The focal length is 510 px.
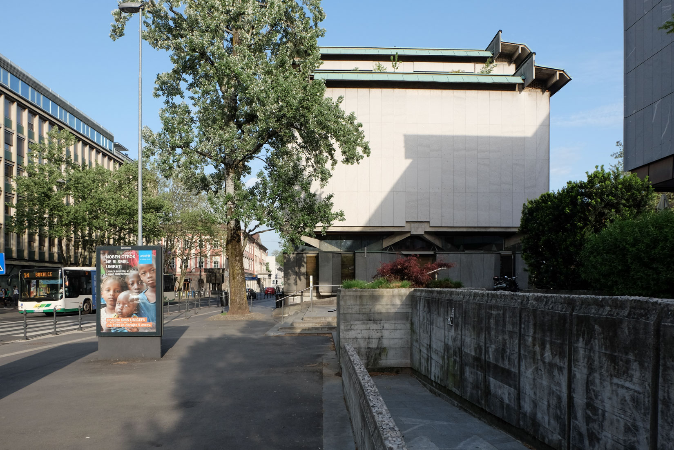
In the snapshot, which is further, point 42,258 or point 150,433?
point 42,258

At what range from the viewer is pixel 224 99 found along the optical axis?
2388cm

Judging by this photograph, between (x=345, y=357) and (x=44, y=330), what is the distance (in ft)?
56.2

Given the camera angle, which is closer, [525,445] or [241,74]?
[525,445]

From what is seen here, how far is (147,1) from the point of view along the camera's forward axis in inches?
931

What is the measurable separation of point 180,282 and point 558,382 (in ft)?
198

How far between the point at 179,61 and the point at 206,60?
1238 millimetres

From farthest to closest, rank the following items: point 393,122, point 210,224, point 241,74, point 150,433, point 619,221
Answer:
point 210,224
point 393,122
point 241,74
point 619,221
point 150,433

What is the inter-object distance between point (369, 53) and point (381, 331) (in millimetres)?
34660

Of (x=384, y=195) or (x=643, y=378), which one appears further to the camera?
(x=384, y=195)

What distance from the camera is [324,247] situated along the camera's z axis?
38.3 m

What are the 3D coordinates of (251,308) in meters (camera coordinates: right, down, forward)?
(-5.36, 5.24, 32.16)

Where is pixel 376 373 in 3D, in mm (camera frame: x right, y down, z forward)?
(927, 3491, 12062)

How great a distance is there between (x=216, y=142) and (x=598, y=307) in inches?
755

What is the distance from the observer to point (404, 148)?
36.8 m

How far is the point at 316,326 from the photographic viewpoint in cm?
1795

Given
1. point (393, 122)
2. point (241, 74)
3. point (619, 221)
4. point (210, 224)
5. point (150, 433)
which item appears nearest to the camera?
point (150, 433)

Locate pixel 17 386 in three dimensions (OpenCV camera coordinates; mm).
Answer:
(-5712, 2884, 9180)

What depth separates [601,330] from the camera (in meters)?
5.10

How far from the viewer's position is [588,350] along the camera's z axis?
531 centimetres

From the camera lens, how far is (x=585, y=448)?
5.28 metres

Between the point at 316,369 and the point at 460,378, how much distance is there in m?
3.25

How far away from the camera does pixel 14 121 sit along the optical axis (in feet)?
162
